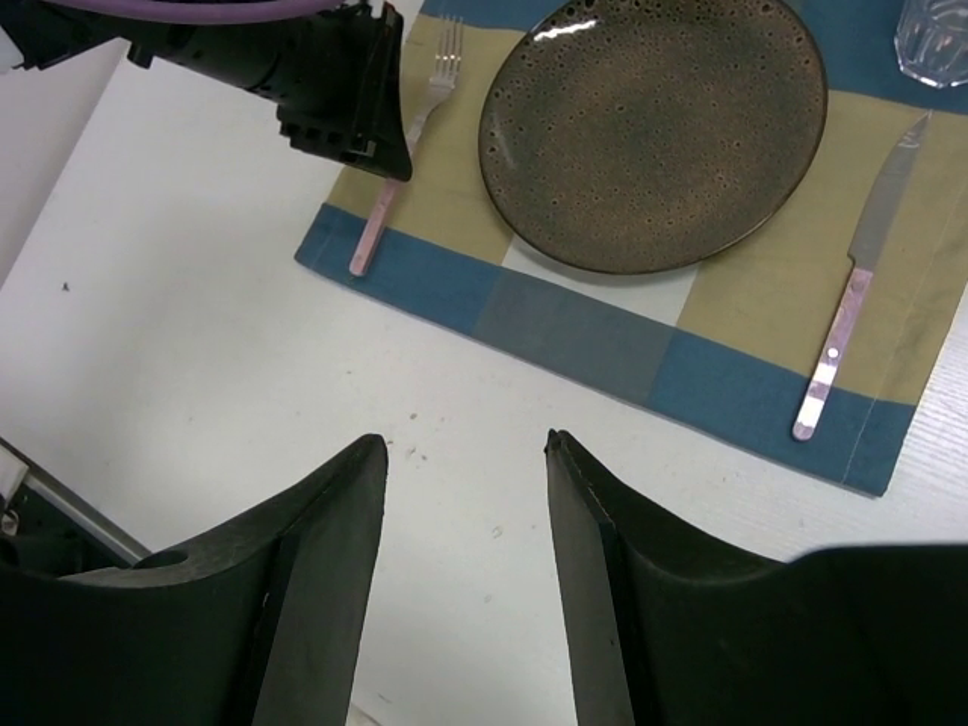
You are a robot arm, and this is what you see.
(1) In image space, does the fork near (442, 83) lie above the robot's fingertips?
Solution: Yes.
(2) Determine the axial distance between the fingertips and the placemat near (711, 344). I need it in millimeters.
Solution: Something like 183 mm.
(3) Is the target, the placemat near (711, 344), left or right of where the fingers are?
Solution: Looks like right.
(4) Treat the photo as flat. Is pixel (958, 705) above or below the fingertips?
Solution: In the photo, pixel (958, 705) is below the fingertips.
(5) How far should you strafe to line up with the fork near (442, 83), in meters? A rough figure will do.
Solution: 0.03 m left, roughly.
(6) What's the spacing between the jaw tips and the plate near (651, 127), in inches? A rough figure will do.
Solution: approx 15 in
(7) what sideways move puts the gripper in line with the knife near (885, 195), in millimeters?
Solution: That's 264 mm right.
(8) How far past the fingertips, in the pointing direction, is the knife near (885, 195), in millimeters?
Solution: 247 mm more.
